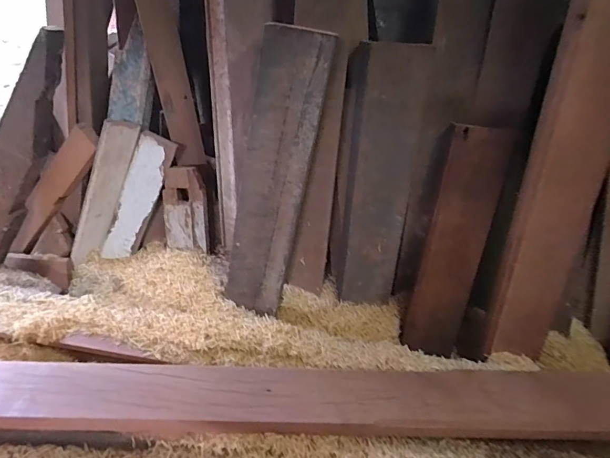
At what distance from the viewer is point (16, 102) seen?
3.352 ft

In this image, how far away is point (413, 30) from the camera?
91.0 cm

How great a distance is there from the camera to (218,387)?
0.901 metres

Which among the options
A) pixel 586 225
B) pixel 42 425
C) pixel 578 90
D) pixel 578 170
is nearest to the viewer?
pixel 578 90

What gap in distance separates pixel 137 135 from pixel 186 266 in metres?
0.410

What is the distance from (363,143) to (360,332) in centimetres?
52.4

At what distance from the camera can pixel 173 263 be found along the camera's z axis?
47.06 inches

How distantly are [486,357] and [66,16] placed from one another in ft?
4.712

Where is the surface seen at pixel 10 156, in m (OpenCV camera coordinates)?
(-0.867, -0.213, 1.108)

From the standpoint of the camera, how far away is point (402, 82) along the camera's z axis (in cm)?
85.8

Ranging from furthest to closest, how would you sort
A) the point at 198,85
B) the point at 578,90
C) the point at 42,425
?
the point at 198,85, the point at 42,425, the point at 578,90

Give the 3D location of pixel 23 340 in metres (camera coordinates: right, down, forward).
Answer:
(-0.740, 0.293, 1.017)

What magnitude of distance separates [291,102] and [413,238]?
1.657 feet

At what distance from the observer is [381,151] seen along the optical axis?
3.140 feet

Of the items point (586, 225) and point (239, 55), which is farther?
point (586, 225)

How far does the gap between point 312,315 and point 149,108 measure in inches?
30.28

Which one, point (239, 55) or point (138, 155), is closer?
point (239, 55)

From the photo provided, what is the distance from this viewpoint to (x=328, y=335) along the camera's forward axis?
1.116 m

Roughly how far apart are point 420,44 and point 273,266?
24.97 inches

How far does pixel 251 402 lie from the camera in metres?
0.884

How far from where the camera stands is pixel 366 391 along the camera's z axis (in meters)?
0.926

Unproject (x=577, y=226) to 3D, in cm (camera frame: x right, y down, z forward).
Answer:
(71.8, -1.0, 110.2)
